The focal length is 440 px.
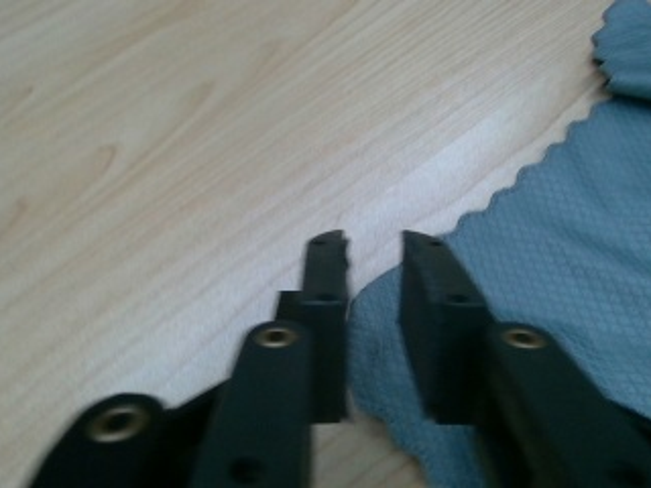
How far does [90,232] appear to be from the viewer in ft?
0.56

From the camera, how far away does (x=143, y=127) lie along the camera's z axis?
0.626 ft

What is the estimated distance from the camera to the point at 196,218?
0.17 meters

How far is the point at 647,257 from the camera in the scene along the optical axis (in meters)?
0.12

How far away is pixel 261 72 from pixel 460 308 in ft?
0.51

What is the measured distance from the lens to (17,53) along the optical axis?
22.4cm

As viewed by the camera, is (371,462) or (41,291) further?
(41,291)

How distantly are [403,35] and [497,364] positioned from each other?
166 mm

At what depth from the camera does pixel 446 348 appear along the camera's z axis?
76 mm

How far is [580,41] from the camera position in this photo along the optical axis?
17.6 centimetres

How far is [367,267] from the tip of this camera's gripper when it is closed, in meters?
0.04

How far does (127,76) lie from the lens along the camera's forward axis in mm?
206

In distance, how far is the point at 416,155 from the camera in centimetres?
16.5

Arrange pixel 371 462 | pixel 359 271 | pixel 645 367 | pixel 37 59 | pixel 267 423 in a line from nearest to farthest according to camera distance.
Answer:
pixel 267 423 → pixel 645 367 → pixel 371 462 → pixel 359 271 → pixel 37 59

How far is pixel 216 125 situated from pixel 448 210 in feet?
0.33

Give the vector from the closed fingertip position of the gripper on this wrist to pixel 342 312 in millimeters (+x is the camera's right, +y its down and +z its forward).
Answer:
(-8, 5, -34)

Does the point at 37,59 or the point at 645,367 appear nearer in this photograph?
the point at 645,367

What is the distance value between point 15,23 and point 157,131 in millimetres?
126

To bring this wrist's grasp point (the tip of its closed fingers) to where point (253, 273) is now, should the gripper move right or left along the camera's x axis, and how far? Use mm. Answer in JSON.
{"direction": "left", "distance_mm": 36}

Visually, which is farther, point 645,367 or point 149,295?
point 149,295

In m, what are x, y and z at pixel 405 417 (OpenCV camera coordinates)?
(0.019, 0.042, 0.105)

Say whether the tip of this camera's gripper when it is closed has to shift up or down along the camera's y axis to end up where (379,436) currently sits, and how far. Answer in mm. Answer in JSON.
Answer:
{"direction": "down", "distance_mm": 45}

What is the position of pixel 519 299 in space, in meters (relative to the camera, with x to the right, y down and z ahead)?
(0.051, 0.015, 0.115)

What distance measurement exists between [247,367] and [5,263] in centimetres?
15.5

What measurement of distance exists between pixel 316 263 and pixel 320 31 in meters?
0.15

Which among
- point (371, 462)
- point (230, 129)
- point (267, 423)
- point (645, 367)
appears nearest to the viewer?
point (267, 423)

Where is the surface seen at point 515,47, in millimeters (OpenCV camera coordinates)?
(78, -81, 180)
